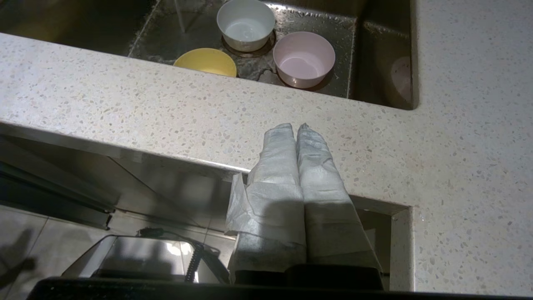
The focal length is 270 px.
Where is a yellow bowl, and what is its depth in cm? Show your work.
Position in the image: (206, 59)
Endpoints: (182, 55), (235, 65)
Size in pixels = √((235 − 182)² + (65 − 55)²) = 54 px
Real size ≈ 10.7 cm
Distance from the camera = focal length × real size / size in pixels = 270 × 10.7 / 54 = 53.5 cm
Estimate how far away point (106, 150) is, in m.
0.260
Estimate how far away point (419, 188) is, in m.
0.239
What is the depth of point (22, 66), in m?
0.276
